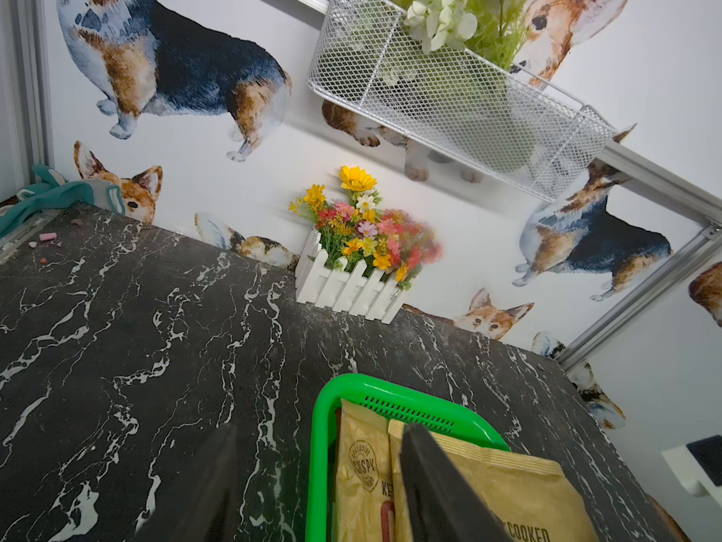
At what distance from the camera does the basket at <372, 385> appear? No need to be exact.
Answer: 42 cm
Does pixel <416, 173> appear closer to the camera than pixel <677, 222> in this picture? True or false?
Answer: true
How far away does pixel <376, 501> sit from the point where this was shot? No need to be exact.
Answer: 33 cm
For pixel <234, 369> and pixel <679, 281>, which is farther from the camera?
Answer: pixel <679, 281>
Given pixel <606, 137> and pixel <434, 64>, return the one farther from the camera.
Answer: pixel <606, 137>
What's the straight distance from the basket at <372, 385> over to pixel <606, 137>? No need to be exact.
Answer: 42 cm
